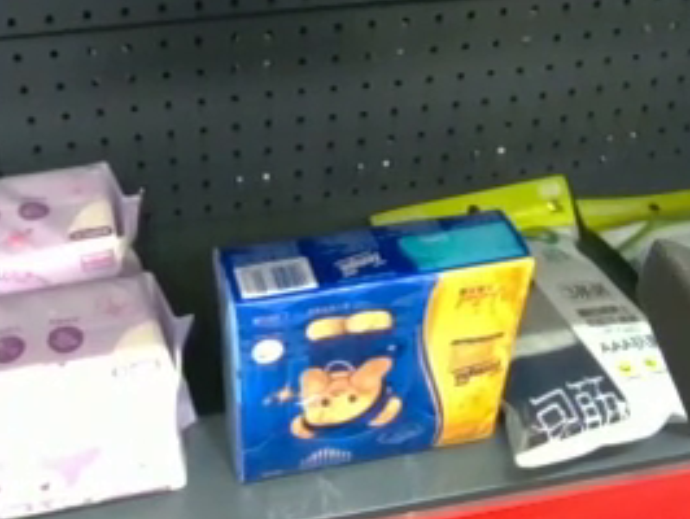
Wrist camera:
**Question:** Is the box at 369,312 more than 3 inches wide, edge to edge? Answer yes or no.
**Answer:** yes

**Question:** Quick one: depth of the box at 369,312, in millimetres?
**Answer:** The box at 369,312 sits about 435 millimetres away.

